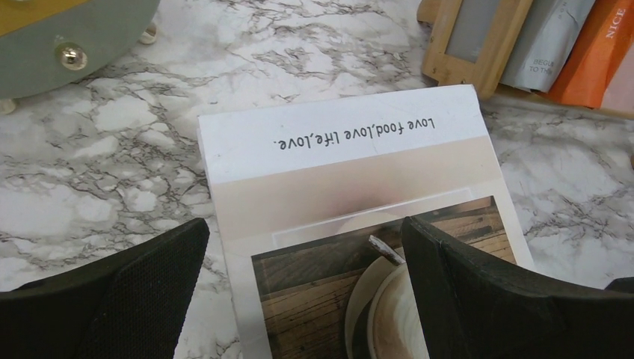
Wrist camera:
Operator: Which lateral direction in the image, right or left, should the pink cover @ (619, 91) be shifted to align with the gripper?
Robot: left
Operator: Which direction should the gripper move sideways to line up with the orange book @ (606, 37)?
Robot: right
Operator: To bring the pink cover @ (619, 91) over to the orange book @ (606, 37), does the robot need to move it down or up in the image?
Robot: up
Operator: Would the fingertips stop short of the pink cover @ (619, 91) with the gripper advancing 8 centimeters? Reply YES or NO.
Robot: YES
